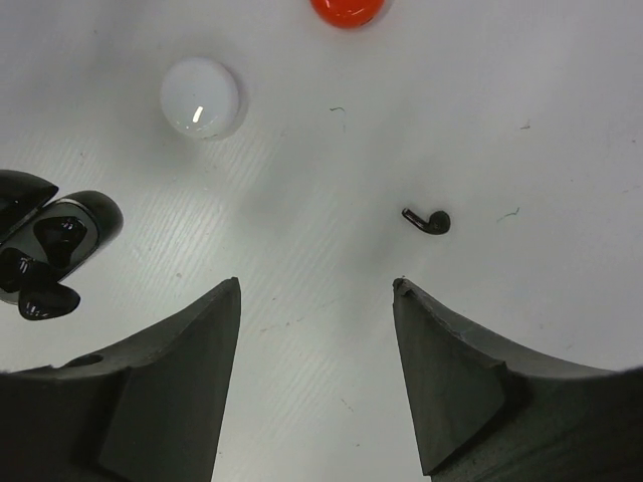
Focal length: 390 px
**Does the ray from the fingers go within 2.4 cm of the orange-red disc?**
No.

**What's the approach-axis offset to the orange-red disc from the fingertips, in cm? Reply in plain English.**
Approx. 17 cm.

